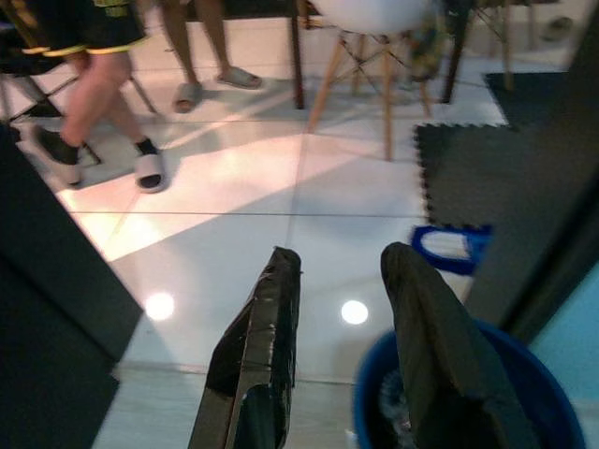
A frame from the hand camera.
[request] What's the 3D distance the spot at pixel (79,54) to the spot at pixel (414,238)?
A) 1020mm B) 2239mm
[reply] A
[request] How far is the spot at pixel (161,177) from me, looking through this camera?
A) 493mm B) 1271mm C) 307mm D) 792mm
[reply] B
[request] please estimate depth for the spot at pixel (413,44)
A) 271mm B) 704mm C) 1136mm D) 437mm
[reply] C
